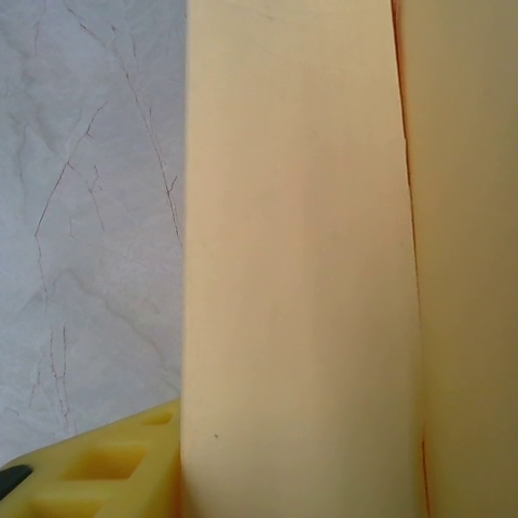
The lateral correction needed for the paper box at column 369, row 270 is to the right.
